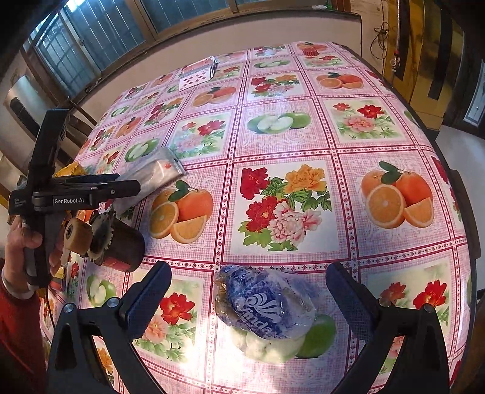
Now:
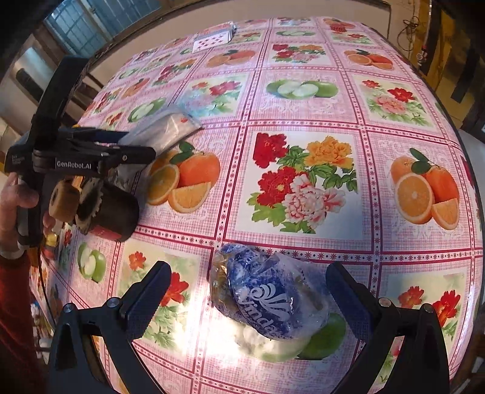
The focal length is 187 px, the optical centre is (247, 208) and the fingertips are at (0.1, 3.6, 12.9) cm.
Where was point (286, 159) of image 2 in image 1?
[268, 190]
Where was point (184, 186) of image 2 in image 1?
[183, 220]
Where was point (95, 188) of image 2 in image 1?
[104, 224]
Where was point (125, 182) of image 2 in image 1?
[129, 218]
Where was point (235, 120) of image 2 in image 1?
[223, 158]
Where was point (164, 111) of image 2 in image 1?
[154, 155]
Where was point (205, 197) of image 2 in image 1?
[202, 229]
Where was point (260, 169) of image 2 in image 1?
[247, 200]
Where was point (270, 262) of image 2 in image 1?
[261, 276]
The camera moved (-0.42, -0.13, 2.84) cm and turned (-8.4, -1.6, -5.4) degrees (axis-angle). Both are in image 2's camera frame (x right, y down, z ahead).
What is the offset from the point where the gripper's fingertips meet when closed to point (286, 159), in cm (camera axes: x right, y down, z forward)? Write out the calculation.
Match in image 1: (268, 190)
Lens distortion: small
Corrected for the turn = (268, 190) rotated by (8.4, 1.6, 5.4) degrees = (277, 164)
Parallax in x = 277 - 286 = -9 px, too small to triangulate
Depth by eye ≈ 15.6 cm
Right of the camera ≈ 3.4 cm
Down from the camera ≈ -4.3 cm
From the fingertips = (right, down, depth) - fingertips = (3.4, -4.3, 15.6) - (0.1, 3.6, 12.9) = (3.3, -7.9, 2.7) cm
Would closing now pinch that exact spot? no
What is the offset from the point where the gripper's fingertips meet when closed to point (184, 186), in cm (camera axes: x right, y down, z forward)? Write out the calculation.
Match in image 1: (183, 220)
Lens distortion: small
Corrected for the turn = (183, 220) rotated by (8.4, 1.6, 5.4) degrees = (189, 187)
Parallax in x = 189 - 184 = 5 px, too small to triangulate
Depth by eye ≈ 17.2 cm
Right of the camera ≈ -6.1 cm
Down from the camera ≈ -2.2 cm
From the fingertips = (right, down, depth) - fingertips = (-6.1, -2.2, 17.2) - (0.1, 3.6, 12.9) = (-6.2, -5.8, 4.3) cm
Would closing now pinch that exact spot? no
